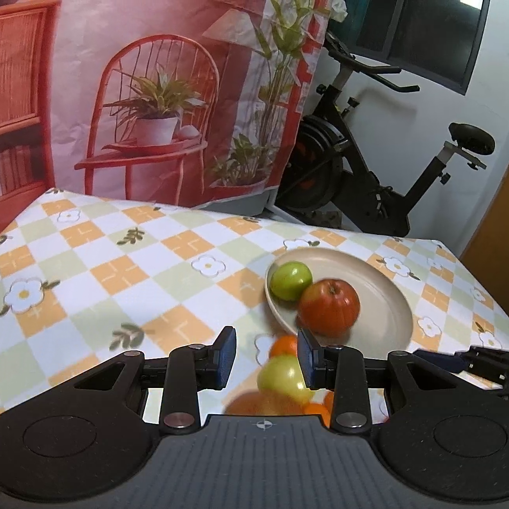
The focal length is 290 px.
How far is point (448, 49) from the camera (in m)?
0.974
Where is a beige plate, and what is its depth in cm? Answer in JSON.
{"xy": [383, 327], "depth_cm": 34.3}
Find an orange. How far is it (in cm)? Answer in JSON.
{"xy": [285, 345], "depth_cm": 25.7}
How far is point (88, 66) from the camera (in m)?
0.467
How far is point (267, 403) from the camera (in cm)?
17.8
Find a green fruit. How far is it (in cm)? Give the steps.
Location: (291, 278)
Opposite edges: (276, 296), (304, 264)
Span in the image = √((304 - 276)² + (296 - 264)²) = 43 px
Physical span ≈ 4.8 cm
Distance from the camera = focal length × physical span / span in the image = 290 × 4.8 / 43 = 32.4 cm
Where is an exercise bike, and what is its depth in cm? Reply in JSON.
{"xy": [315, 179], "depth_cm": 137.0}
